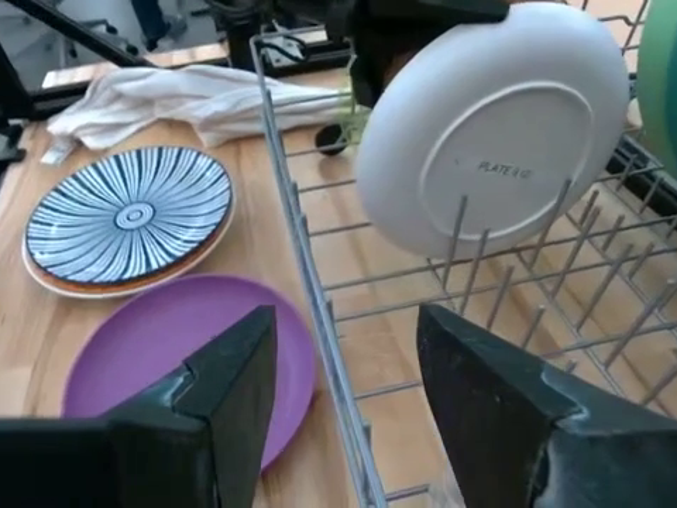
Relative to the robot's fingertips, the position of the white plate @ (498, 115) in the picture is higher.
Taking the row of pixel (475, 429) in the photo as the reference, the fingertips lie above it.
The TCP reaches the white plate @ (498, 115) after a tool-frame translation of 100 mm right, 39 mm up and 180 mm forward.
